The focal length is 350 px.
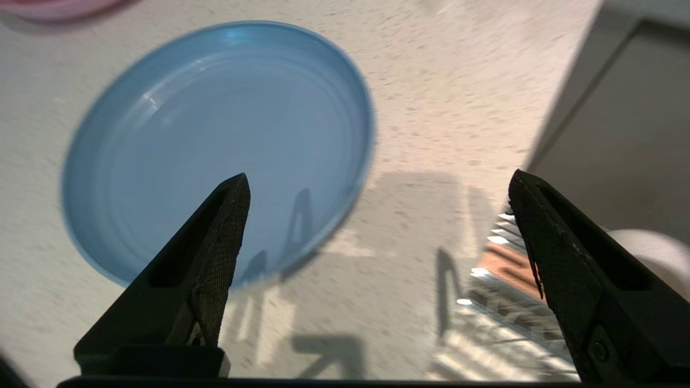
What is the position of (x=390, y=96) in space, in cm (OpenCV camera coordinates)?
(3.4, -7.6, 26.5)

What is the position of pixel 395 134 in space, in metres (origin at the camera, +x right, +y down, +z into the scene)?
(0.035, -0.045, 0.248)

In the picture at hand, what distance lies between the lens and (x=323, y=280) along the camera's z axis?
0.21 meters

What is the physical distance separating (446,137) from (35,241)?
31.0 cm

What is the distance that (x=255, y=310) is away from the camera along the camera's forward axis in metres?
0.21

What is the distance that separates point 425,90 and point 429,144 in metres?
0.05

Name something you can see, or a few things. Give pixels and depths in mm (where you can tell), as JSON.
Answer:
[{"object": "speckled pale worktop", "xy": [442, 86], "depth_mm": 261}, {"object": "pale blue plate", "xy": [216, 145]}, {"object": "pink dish", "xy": [59, 7]}]

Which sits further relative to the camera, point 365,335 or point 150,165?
point 150,165

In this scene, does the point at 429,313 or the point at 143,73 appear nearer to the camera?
the point at 429,313

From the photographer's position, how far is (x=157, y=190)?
25.8 cm

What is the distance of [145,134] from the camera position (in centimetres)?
27.7

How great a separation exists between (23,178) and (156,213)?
5.67 inches

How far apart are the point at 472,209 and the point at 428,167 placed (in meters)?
0.04

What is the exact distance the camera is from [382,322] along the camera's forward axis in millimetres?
193

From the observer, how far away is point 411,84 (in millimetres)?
267

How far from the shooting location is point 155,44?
1.153 ft

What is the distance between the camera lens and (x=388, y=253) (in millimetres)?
210
